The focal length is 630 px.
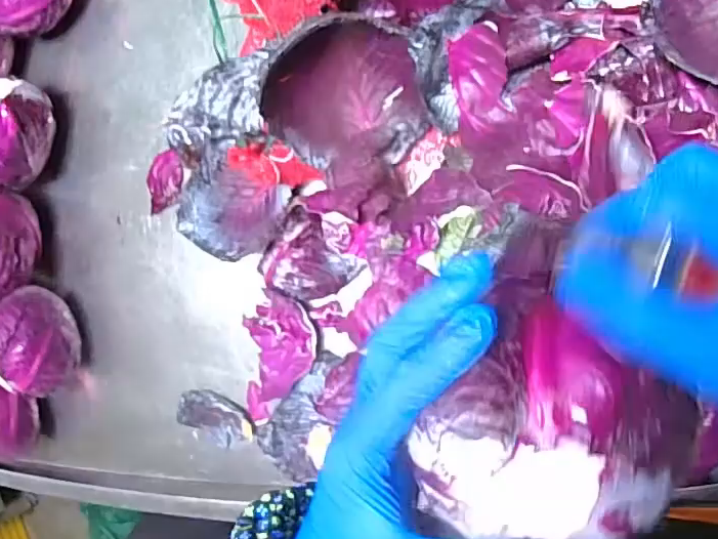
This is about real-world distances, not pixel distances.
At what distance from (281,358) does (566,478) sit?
363 millimetres

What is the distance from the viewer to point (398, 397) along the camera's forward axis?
0.684 ft

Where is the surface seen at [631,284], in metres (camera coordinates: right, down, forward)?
(0.083, 0.005, 0.181)

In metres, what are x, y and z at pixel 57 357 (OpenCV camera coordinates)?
(-0.310, 0.088, 0.584)

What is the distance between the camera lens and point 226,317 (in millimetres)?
548

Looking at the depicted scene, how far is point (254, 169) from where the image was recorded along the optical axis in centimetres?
48.1

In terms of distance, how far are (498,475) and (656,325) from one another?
7.0cm

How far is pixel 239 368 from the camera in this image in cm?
54.7

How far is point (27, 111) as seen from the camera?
55.8 centimetres

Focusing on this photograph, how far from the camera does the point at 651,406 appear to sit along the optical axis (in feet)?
0.62

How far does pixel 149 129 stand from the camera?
572 millimetres

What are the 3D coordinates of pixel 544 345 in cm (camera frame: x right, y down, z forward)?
(6.0, 2.5, 19.7)

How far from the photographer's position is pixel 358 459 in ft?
0.73

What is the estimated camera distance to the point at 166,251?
0.57 meters
